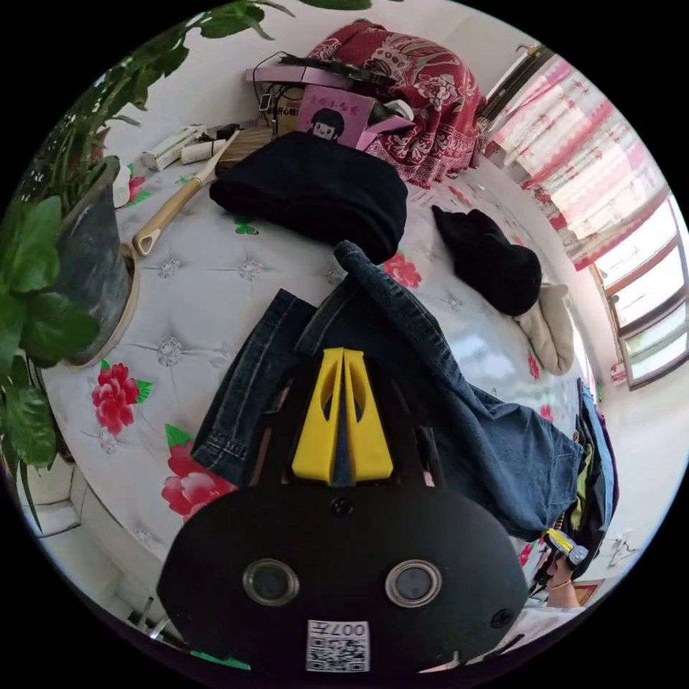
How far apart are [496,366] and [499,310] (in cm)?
16.4

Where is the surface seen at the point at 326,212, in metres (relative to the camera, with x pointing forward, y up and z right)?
(0.225, 0.176, -0.026)

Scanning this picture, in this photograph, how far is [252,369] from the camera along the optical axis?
0.636 ft

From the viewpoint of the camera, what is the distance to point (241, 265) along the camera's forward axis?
0.230m

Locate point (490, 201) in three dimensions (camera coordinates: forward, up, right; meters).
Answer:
(0.905, 0.976, 0.949)

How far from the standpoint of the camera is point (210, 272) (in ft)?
0.701

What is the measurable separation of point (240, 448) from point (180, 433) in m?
0.071

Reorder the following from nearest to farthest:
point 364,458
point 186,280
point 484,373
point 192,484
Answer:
point 364,458, point 192,484, point 186,280, point 484,373

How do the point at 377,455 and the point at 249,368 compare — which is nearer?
the point at 377,455

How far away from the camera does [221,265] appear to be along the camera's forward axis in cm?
22.1

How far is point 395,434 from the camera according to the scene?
7.2cm

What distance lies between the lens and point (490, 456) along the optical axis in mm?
215

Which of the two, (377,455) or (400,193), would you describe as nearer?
(377,455)

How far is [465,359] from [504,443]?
0.182 meters

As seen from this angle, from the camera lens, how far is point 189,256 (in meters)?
0.209

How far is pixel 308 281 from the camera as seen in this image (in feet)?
0.832

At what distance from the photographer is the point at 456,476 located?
0.735ft

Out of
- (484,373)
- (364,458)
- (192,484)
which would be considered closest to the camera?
(364,458)

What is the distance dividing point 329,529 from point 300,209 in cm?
30.7

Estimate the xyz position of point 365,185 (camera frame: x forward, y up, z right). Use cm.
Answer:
(26.9, 27.1, 3.2)

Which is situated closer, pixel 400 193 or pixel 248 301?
pixel 248 301

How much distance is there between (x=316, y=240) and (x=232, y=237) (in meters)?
0.126

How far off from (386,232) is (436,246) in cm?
23.0
